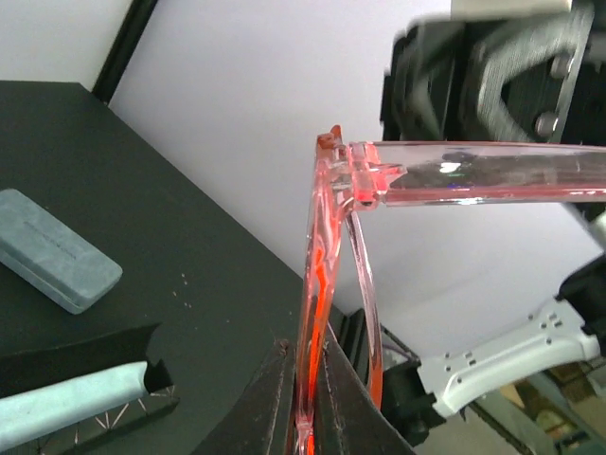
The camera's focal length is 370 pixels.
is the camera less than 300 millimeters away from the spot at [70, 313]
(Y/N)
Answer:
N
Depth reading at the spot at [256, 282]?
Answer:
approx. 651 millimeters
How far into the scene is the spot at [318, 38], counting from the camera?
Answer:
approx. 634 millimeters
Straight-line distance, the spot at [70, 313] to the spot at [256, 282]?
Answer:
approx. 302 millimeters
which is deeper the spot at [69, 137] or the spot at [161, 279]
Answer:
the spot at [69, 137]
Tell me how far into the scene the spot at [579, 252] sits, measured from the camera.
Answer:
approx. 659 millimeters
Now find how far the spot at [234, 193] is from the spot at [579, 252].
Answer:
approx. 655 millimeters
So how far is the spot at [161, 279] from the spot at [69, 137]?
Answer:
approx. 297 millimeters
